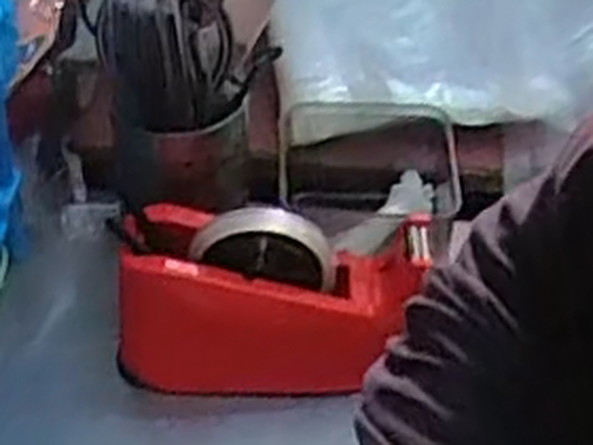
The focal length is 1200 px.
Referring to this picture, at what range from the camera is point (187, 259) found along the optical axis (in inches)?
28.70

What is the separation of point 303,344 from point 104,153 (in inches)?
9.73

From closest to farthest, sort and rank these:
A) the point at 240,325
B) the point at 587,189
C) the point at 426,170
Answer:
the point at 587,189, the point at 240,325, the point at 426,170

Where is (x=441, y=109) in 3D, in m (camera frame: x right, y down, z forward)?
(0.106, -0.084, 0.894)

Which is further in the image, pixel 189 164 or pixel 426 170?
pixel 426 170

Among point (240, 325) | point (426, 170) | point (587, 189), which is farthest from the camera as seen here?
point (426, 170)

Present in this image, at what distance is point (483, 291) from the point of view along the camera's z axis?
0.431 meters

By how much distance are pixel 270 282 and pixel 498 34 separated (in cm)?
33.2

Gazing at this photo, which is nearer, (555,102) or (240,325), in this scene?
(240,325)

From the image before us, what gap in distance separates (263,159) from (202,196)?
108 millimetres

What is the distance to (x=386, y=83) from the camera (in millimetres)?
895

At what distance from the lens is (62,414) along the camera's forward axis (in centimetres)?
75.3

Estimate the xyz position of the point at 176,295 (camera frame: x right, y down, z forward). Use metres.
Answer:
(-0.072, 0.044, 0.721)

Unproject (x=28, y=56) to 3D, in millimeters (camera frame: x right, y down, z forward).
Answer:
(-176, -109, 773)

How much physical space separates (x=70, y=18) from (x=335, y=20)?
23.4 cm

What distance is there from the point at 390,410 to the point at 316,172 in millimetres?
465

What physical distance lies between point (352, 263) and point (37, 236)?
0.243m

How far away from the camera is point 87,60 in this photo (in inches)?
32.27

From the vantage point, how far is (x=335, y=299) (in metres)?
0.739

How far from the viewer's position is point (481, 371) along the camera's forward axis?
41.6 centimetres

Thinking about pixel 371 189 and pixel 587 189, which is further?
pixel 371 189

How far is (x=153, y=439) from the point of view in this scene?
0.748m

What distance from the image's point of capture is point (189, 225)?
74.5 cm
